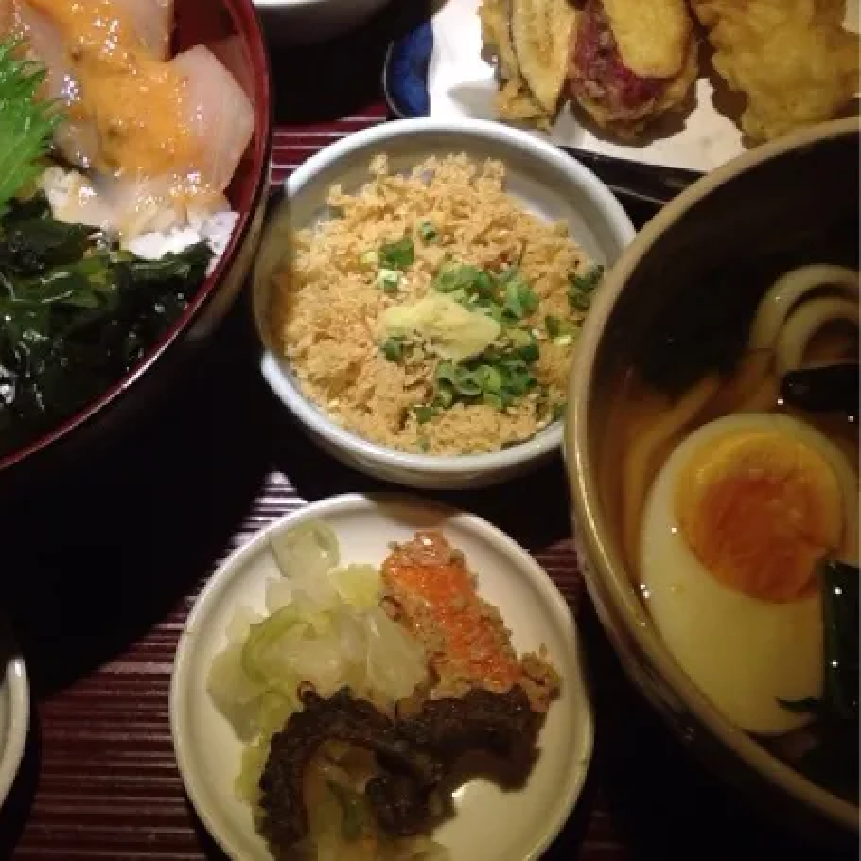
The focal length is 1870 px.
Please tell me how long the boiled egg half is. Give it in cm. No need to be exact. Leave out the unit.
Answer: 6
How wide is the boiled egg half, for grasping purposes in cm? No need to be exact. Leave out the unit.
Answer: 4
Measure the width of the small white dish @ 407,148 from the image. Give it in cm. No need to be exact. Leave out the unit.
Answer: 9
